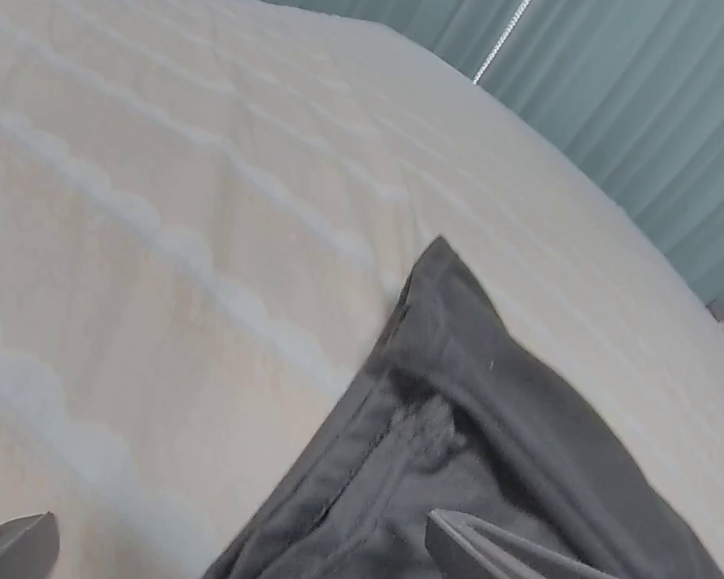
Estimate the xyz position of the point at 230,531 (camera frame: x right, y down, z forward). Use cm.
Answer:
(-3.2, 6.4, 9.2)

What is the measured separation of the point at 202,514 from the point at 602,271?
53.3 centimetres

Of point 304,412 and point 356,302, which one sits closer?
point 304,412

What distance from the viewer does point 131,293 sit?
0.392 feet

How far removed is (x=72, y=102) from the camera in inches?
6.65

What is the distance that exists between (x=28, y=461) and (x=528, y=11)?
1.725m

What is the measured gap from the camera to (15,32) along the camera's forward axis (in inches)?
7.45

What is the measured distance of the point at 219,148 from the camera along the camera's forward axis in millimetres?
205

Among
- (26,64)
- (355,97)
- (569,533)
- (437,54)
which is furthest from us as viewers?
(437,54)

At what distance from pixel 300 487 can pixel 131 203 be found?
0.414ft

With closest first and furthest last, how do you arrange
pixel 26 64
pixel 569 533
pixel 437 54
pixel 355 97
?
pixel 569 533 → pixel 26 64 → pixel 355 97 → pixel 437 54

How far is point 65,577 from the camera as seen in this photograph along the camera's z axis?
61 millimetres

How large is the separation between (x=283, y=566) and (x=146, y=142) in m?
0.193

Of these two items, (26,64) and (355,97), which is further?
(355,97)

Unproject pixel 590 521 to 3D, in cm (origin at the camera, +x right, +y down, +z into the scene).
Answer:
(9.9, 8.9, 14.7)

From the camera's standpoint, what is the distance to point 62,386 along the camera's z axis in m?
0.088

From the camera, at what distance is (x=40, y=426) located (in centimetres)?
7.8

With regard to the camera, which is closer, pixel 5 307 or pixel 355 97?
pixel 5 307

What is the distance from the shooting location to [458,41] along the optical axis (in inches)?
55.67

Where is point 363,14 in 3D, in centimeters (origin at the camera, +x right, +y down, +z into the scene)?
(6.0, -107.6, 146.3)

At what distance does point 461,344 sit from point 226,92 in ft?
0.753

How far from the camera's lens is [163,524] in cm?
8.2

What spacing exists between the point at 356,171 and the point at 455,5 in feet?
4.881
